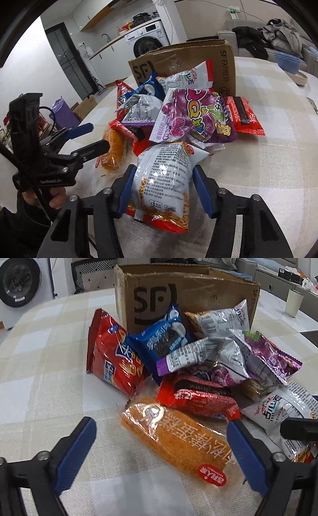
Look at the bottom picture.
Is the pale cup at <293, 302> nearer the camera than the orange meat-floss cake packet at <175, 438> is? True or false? False
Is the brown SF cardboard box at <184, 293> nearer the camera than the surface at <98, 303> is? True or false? True
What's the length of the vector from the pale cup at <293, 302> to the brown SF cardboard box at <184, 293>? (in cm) 99.6 cm
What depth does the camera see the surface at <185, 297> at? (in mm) 220 mm
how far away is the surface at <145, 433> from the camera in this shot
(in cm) 15.9 cm
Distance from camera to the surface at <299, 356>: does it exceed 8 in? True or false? True
